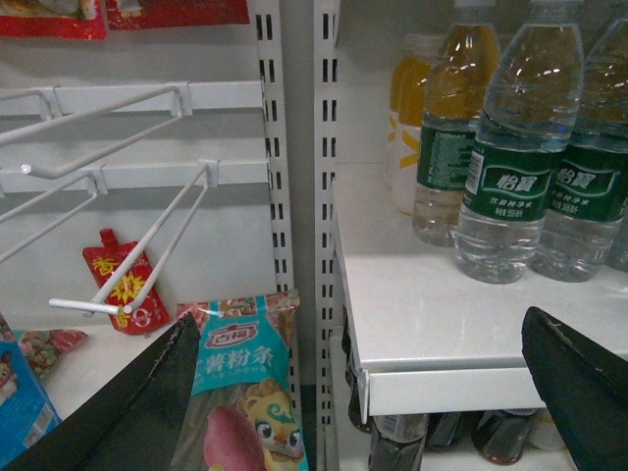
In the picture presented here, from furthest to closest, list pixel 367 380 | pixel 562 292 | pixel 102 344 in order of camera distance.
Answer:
pixel 102 344 > pixel 562 292 > pixel 367 380

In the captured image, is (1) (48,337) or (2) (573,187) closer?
(2) (573,187)

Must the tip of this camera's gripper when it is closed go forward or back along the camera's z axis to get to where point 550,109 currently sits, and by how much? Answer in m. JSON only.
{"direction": "forward", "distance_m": 0.167}

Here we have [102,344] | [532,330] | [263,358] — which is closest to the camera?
[532,330]

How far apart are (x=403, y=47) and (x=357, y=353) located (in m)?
0.350

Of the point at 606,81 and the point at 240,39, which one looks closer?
the point at 606,81

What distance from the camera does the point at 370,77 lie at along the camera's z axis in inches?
19.62

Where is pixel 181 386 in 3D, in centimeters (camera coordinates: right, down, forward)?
(-3.2, 3.1, 8.8)

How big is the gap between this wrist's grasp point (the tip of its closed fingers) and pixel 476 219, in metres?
0.252

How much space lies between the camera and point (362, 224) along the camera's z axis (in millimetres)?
445

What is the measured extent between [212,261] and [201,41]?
0.311 metres

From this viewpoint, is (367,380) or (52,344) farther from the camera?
(52,344)

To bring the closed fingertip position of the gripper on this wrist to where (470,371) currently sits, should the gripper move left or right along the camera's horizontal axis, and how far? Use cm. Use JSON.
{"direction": "right", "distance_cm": 8.9}

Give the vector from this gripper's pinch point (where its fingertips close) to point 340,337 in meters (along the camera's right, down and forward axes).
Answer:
(0.021, 0.141, 0.613)

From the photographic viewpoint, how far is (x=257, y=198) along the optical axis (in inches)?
22.54

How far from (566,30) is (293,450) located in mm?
454

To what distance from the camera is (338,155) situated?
0.548 m

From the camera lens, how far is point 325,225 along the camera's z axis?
60.5 centimetres

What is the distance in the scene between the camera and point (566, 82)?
265mm

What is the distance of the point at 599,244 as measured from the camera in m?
0.322

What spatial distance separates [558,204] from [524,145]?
73mm

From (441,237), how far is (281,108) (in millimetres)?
275

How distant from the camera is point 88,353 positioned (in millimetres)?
595

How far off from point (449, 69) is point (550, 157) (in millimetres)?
109

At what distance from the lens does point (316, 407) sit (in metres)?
0.792

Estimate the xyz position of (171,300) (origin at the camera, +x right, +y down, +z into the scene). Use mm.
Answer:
(-251, 89, 644)

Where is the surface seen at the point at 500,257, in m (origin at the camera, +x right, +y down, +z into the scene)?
(0.147, 0.009, 0.327)
